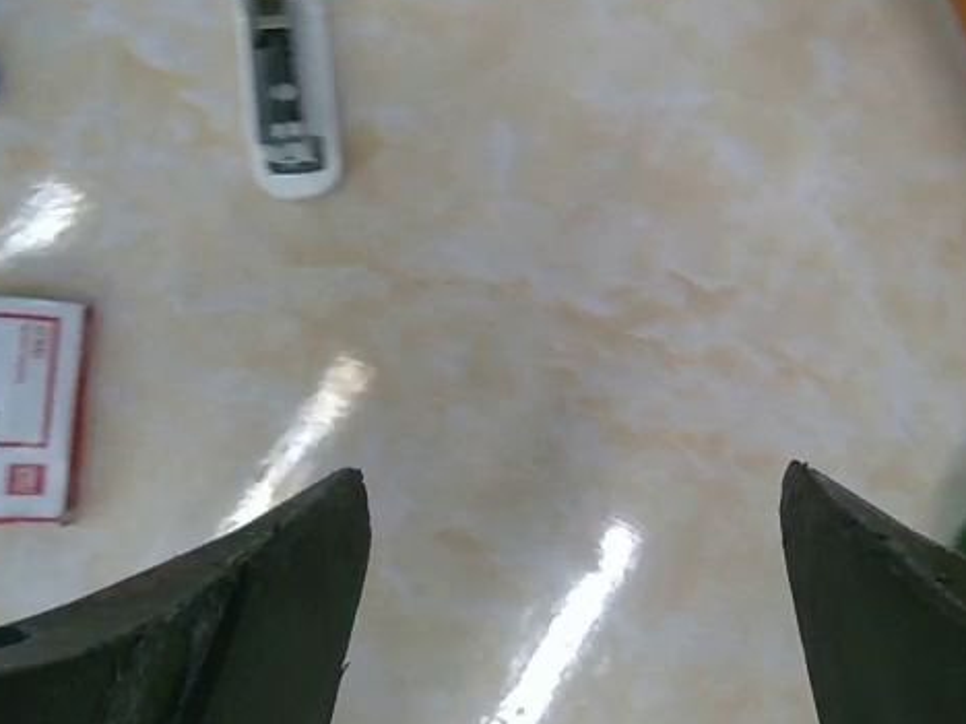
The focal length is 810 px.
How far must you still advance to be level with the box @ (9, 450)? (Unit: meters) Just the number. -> 0.065
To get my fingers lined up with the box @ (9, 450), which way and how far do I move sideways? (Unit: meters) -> left by 0.183
